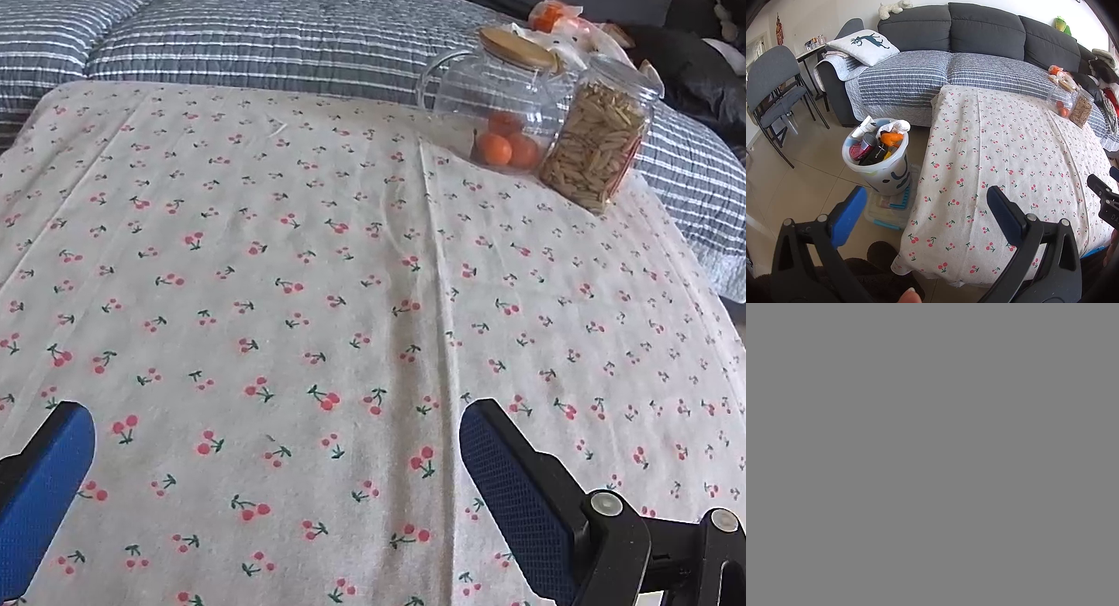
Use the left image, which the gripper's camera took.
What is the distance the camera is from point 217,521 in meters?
0.199

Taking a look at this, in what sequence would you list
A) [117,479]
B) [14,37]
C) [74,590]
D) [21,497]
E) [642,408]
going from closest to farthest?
[21,497], [74,590], [117,479], [642,408], [14,37]

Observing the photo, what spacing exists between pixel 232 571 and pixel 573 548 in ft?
0.555

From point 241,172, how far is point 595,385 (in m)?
0.327

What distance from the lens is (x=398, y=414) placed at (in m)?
0.263

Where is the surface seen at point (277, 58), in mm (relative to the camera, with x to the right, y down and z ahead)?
(-103, -289, 505)

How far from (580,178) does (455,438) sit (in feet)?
1.097

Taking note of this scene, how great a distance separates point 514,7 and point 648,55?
305mm

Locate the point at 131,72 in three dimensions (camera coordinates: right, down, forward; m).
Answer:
(-0.285, -0.283, 0.480)

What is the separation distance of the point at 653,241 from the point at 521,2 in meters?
0.685

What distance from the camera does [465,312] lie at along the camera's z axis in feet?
1.063

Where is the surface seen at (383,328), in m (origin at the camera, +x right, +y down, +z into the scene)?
(0.007, 0.016, 0.306)

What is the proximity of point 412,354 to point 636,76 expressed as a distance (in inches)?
14.95

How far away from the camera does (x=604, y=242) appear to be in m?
0.432

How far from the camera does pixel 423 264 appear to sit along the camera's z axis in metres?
0.346

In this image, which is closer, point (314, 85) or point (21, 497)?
point (21, 497)

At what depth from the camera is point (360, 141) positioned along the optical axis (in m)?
0.459

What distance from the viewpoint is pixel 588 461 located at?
26.2cm

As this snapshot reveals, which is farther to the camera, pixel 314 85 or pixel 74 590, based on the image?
pixel 314 85

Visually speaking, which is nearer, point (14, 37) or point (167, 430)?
point (167, 430)

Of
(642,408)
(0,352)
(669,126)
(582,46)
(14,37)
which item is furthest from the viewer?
(582,46)

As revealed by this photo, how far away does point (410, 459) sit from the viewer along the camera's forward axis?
24.3 centimetres

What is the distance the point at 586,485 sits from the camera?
25.0 centimetres
